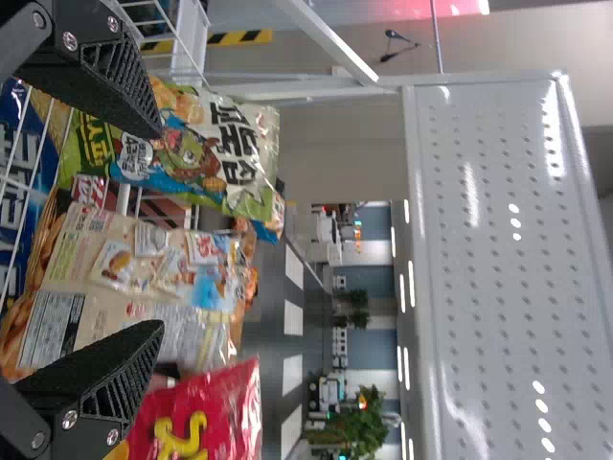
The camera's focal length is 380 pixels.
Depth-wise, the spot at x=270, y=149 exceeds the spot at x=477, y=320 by 0.3 ft.
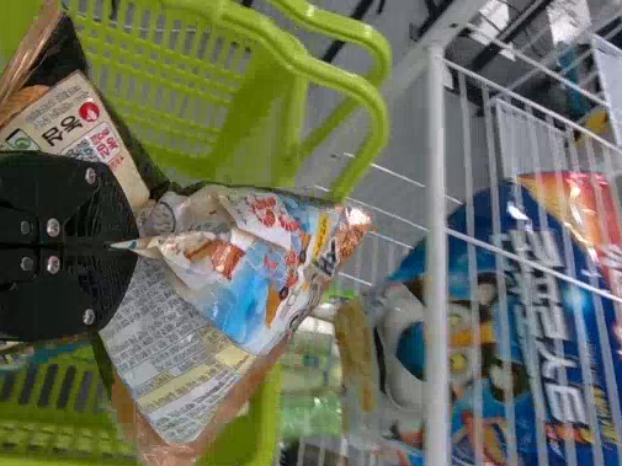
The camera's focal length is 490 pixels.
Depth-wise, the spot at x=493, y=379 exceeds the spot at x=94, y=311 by 0.8 ft.
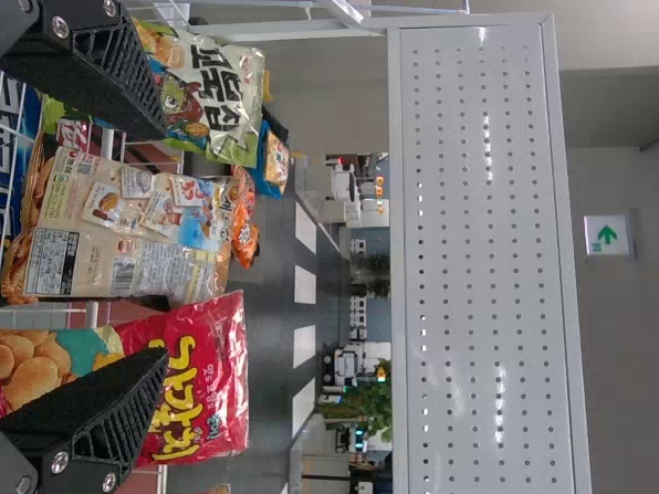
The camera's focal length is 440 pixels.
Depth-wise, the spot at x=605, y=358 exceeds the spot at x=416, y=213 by 6.0 ft.
